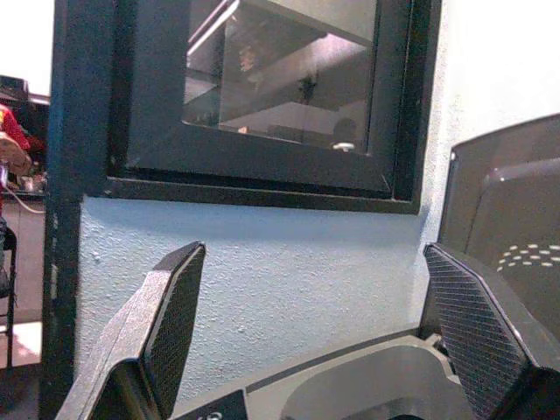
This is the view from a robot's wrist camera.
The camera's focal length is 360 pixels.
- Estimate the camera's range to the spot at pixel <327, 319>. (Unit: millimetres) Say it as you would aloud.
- six hundred ten millimetres
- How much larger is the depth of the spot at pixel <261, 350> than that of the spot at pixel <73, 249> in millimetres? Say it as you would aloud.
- one hundred fifty-one millimetres
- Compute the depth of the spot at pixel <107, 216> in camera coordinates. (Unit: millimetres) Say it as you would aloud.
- four hundred ten millimetres
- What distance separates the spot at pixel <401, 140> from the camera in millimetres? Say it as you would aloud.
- six hundred ninety-one millimetres
